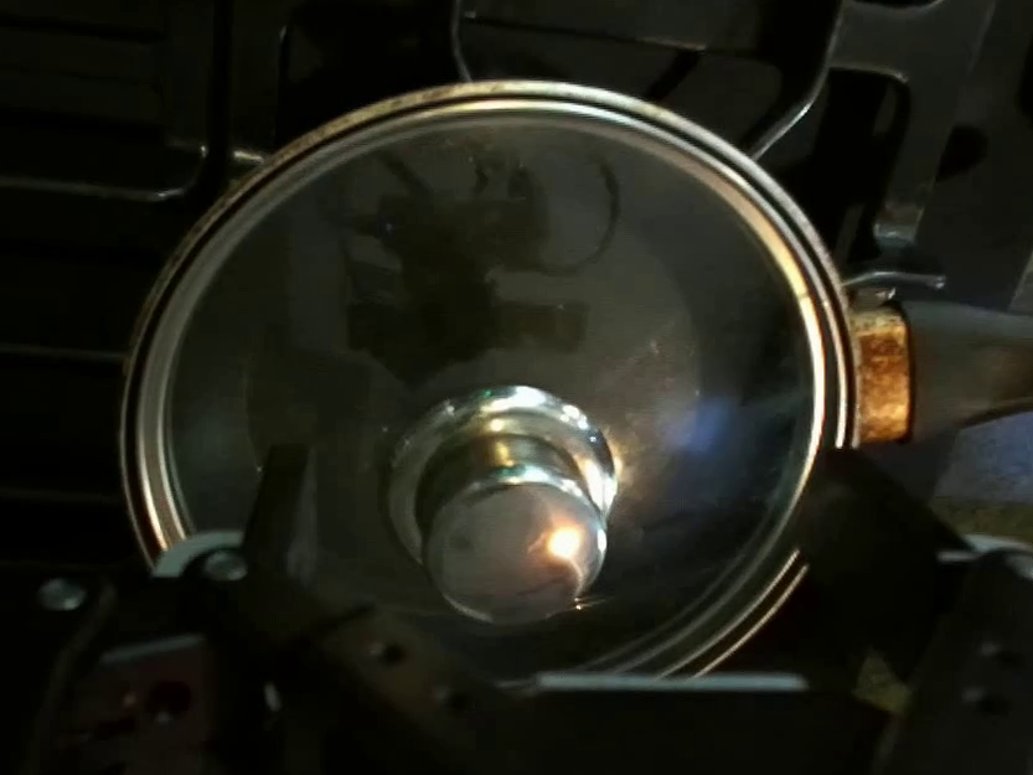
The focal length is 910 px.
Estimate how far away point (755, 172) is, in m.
0.217
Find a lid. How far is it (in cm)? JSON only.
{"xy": [478, 323], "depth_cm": 25.2}
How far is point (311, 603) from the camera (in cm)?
10.7
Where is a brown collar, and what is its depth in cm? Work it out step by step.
Pixel: (883, 377)
Opposite edges: (879, 307), (885, 442)
Size in pixels = sqrt((885 - 879)^2 + (442 - 307)^2) = 135 px
Actual size ≈ 3.8 cm
Depth = focal length * actual size / size in pixels = 910 * 3.8 / 135 = 25.6 cm
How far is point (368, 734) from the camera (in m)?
0.084
